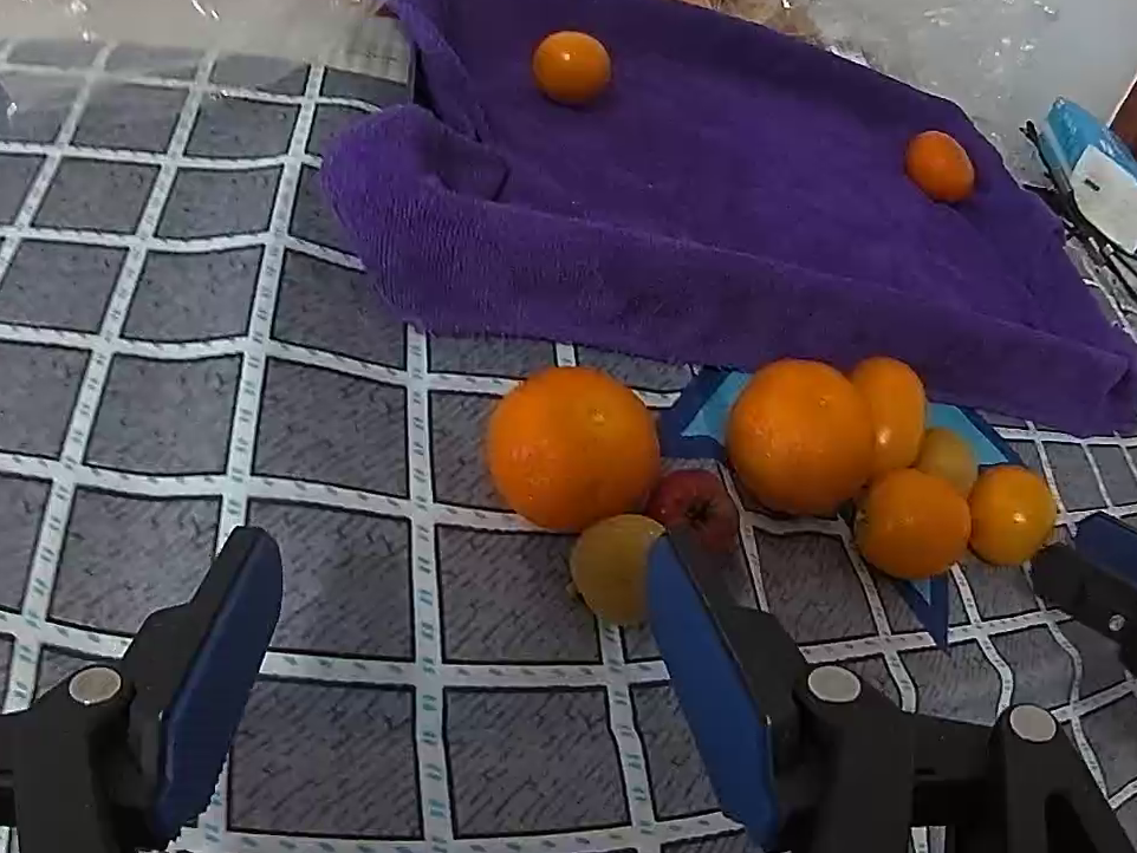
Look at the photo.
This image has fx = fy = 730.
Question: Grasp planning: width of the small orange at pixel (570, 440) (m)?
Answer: 0.039

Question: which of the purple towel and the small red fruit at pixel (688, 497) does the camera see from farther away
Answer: purple towel

